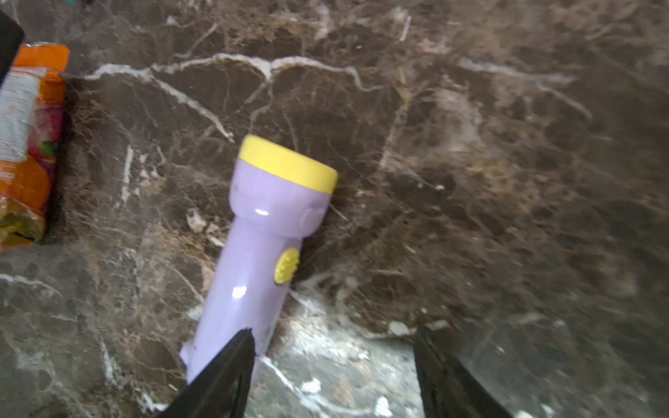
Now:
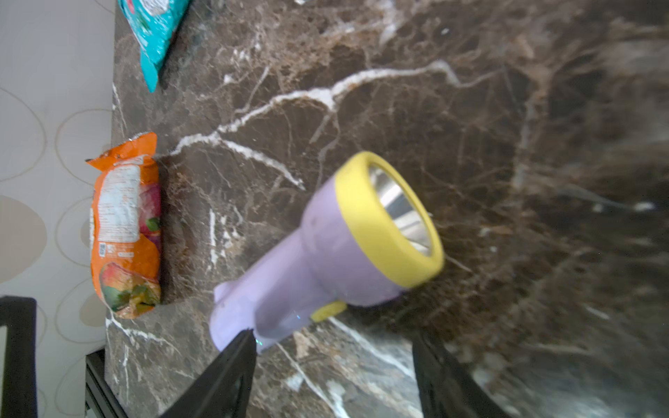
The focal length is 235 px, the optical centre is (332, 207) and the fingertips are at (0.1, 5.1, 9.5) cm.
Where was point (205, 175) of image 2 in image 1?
[128, 109]
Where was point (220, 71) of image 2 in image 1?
[163, 10]
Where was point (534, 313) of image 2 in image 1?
[379, 249]
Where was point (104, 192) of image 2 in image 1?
out of view
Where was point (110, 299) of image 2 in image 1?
out of view
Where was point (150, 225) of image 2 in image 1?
[43, 149]
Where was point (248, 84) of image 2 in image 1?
[193, 33]
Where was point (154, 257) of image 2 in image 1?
[44, 186]
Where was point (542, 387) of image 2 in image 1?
[375, 297]
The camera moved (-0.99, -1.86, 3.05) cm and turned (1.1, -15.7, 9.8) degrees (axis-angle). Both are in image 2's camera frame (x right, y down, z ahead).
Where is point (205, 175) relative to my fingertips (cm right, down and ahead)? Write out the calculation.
Same point in image 1: (128, 109)
Lens distortion: small, but non-square pixels can throw off triangulation
Depth by eye: about 18.3 cm
Right of the camera: about -9.9 cm
Down from the camera: about -2.3 cm
From the fingertips = (right, down, depth) - fingertips = (-9.9, -2.3, 18.3) - (0.1, 5.1, 9.5) = (-10.0, -7.4, 8.8) cm
Between the fingers? no
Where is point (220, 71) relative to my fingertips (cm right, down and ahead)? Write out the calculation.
Same point in image 1: (163, 10)
Lens distortion: small
Without the rotation = (163, 10) rotated by (-1.1, 15.7, -9.8) degrees = (223, 67)
Disparity in y = 67 - 71 = -4 px, too small to triangulate
Depth by eye: about 17.1 cm
Right of the camera: about -8.2 cm
Down from the camera: about -9.2 cm
From the fingertips = (right, down, depth) - fingertips = (-8.2, -9.2, 17.1) - (0.1, 5.1, 9.5) = (-8.3, -14.3, 7.6) cm
Between the fingers? no
